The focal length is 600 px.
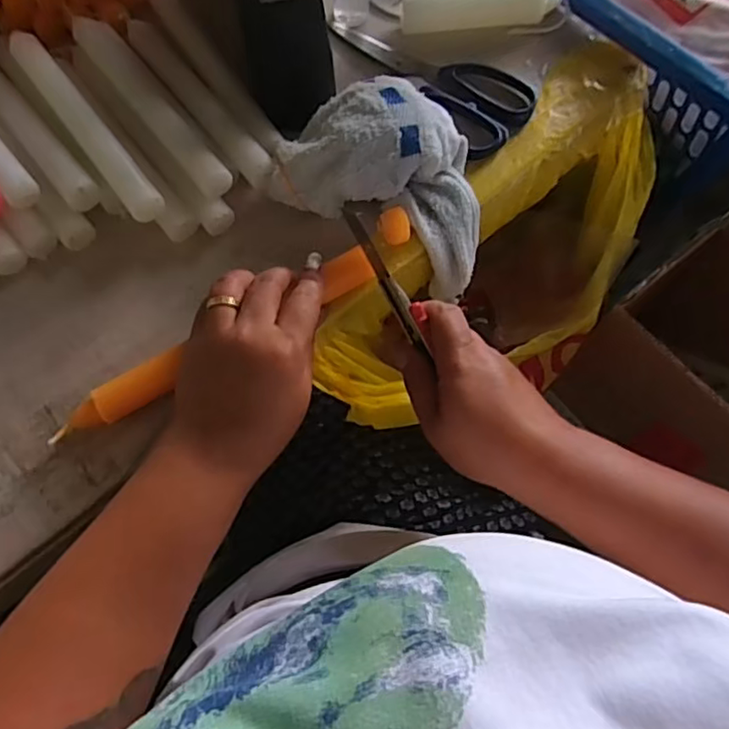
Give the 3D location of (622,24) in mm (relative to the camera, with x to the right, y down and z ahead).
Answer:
(191, -252, 448)

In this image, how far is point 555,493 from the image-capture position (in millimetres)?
331

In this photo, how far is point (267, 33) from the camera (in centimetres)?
40.2

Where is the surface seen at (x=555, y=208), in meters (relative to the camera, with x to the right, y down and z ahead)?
(0.170, -0.140, 0.544)

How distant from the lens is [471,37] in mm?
472

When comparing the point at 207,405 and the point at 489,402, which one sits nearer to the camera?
the point at 207,405

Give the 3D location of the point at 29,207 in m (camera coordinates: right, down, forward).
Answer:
(-0.223, -0.105, 0.384)

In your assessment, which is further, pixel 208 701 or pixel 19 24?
pixel 19 24

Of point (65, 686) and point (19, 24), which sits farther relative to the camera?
point (19, 24)

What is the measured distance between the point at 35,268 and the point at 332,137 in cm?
21.8

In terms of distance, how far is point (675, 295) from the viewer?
3.082 feet

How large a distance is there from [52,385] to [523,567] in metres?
0.29

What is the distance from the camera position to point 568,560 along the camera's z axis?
26.9 cm

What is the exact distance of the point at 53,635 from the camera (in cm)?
27.2

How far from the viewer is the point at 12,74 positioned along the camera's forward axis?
0.43m

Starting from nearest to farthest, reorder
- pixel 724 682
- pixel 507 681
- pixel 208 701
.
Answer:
pixel 724 682 < pixel 507 681 < pixel 208 701

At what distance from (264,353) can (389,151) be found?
0.16 m

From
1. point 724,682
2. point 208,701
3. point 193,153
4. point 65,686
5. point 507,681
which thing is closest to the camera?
point 724,682

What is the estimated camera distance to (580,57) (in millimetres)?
459

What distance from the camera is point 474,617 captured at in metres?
0.23

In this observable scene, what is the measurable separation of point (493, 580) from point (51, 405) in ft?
0.92

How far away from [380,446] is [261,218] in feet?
0.68

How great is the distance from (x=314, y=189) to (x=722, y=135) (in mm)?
317
